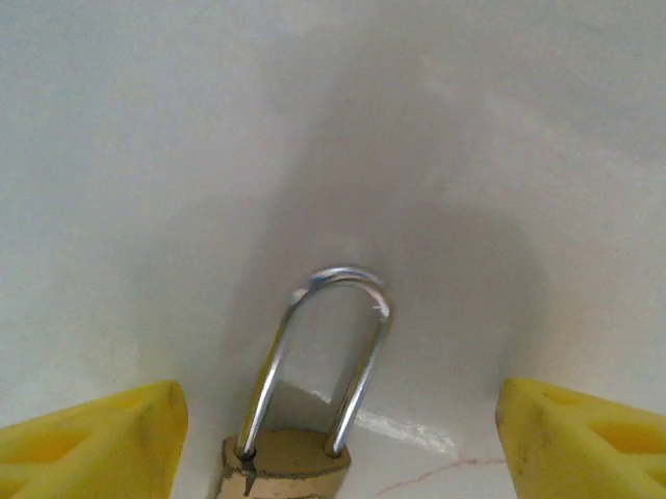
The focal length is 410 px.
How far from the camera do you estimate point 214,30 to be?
0.227 ft

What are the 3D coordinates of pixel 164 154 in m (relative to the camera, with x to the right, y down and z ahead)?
(-0.032, -0.018, 0.077)

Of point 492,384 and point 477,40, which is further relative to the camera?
point 492,384

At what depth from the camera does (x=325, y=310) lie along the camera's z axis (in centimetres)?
8.8

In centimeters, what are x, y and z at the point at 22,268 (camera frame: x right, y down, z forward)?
(-6.5, 0.4, 8.5)

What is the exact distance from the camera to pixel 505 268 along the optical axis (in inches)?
3.32

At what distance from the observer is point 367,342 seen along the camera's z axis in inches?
3.57

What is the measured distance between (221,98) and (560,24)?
0.196ft

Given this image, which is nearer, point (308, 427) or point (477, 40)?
point (477, 40)

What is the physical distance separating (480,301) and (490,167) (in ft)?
0.09

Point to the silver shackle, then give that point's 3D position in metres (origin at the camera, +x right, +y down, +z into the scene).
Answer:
[338, 312], at (0.001, 0.014, 0.088)

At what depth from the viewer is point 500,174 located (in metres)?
0.08

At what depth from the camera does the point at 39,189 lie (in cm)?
7.9

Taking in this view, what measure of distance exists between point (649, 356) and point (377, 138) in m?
0.08

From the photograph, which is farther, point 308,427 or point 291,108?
point 308,427

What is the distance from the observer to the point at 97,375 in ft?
0.31

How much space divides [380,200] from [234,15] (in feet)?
0.14

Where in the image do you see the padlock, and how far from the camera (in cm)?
(302, 416), 9.8 cm

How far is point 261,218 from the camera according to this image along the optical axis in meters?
0.08
